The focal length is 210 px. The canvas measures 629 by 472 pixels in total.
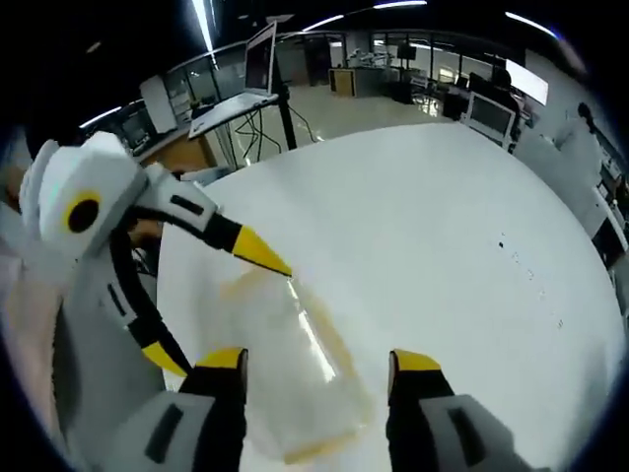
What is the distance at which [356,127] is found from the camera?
8.019ft

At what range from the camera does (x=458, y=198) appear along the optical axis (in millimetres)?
348

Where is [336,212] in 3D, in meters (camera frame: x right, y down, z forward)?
(0.038, -0.040, 0.352)

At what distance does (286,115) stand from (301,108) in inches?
129.41

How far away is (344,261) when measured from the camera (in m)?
0.285

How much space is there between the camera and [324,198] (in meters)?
0.381

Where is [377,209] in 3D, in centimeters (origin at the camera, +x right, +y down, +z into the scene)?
(10.8, -4.7, 34.6)

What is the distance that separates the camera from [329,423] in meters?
0.151

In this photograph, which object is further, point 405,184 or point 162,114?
point 162,114

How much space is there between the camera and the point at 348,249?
0.297 metres

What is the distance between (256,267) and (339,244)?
0.127m

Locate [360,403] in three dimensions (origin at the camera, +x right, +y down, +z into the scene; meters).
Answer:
(0.049, 0.175, 0.162)

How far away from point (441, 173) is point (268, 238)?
1.338 feet

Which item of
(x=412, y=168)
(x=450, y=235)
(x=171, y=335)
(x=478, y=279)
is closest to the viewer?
(x=171, y=335)

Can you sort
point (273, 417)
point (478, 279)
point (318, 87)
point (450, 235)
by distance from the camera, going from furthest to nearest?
point (318, 87), point (450, 235), point (478, 279), point (273, 417)

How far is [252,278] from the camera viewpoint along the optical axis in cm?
28.4

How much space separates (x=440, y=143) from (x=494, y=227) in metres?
0.365

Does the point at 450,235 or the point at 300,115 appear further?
the point at 300,115

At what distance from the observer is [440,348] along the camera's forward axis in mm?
186

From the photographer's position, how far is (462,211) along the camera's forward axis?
1.062ft

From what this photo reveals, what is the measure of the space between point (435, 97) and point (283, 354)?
503.0 centimetres

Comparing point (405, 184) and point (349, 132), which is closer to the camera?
point (405, 184)

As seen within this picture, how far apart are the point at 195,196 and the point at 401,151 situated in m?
0.518
